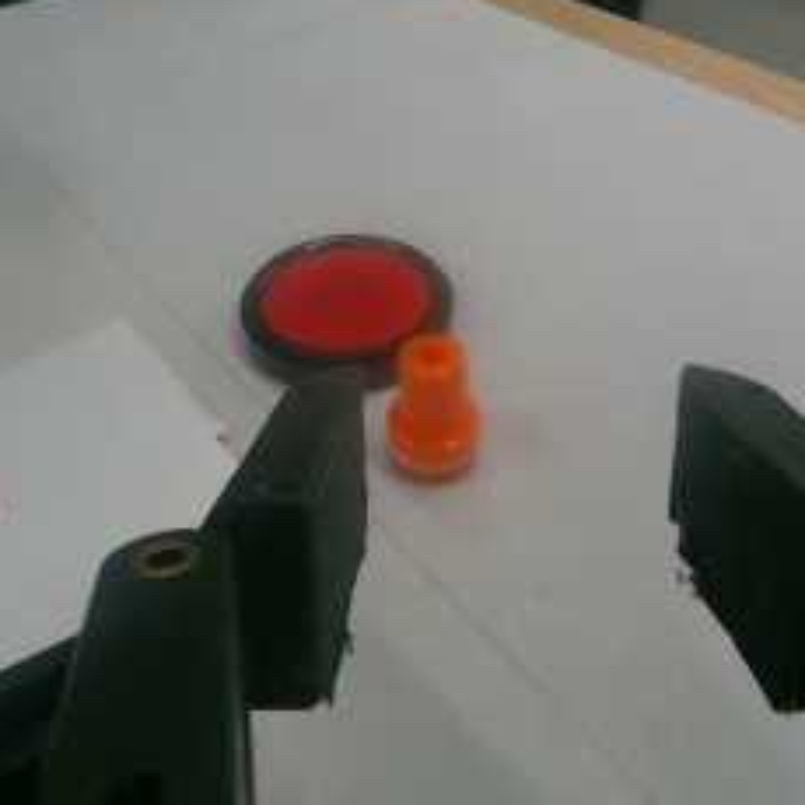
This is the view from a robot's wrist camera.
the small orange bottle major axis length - 1.6 in
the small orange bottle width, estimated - 0.9 in
